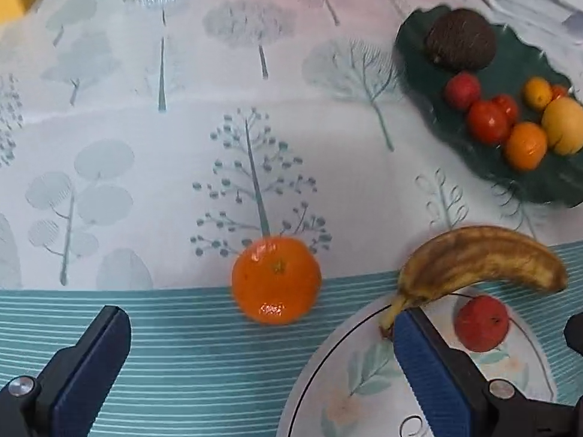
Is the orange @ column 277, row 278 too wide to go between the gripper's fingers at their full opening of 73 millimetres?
No

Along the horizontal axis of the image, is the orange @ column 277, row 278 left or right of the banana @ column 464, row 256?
Left

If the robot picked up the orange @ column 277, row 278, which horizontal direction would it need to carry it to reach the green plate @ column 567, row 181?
Right

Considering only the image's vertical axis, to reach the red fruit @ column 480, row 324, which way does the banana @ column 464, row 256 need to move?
Down

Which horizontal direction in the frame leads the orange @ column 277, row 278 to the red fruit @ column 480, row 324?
Right

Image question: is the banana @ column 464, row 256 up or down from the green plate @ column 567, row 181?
Down

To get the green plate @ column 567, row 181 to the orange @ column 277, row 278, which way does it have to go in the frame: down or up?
Down

